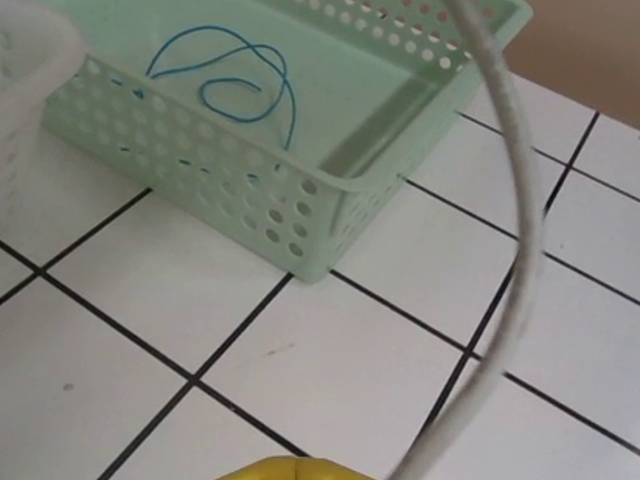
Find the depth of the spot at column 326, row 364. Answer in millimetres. 299
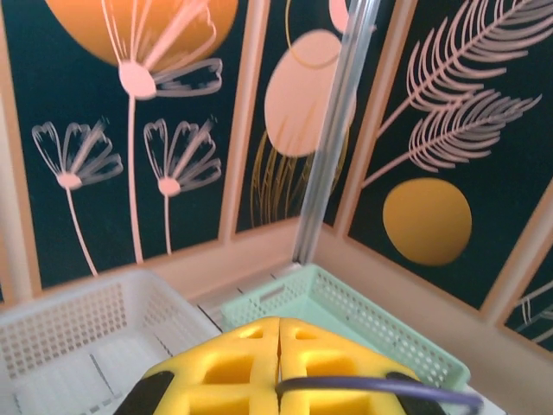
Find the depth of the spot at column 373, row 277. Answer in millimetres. 789
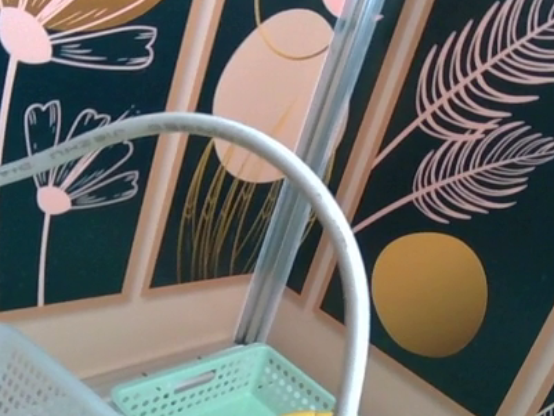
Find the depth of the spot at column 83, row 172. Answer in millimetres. 615
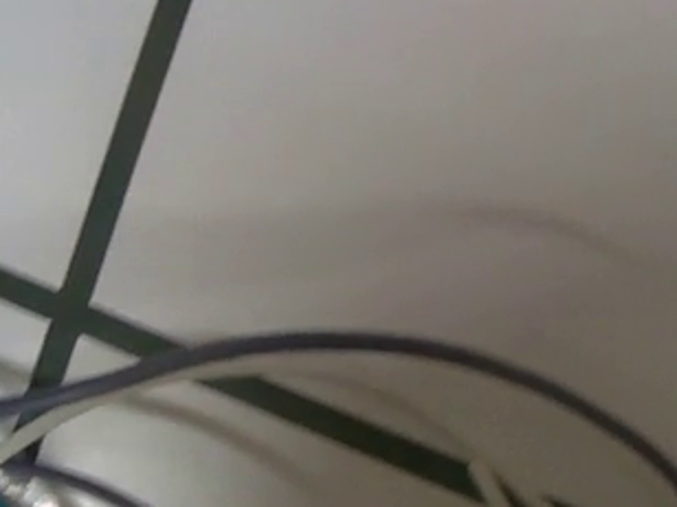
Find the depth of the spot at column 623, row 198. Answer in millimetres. 92
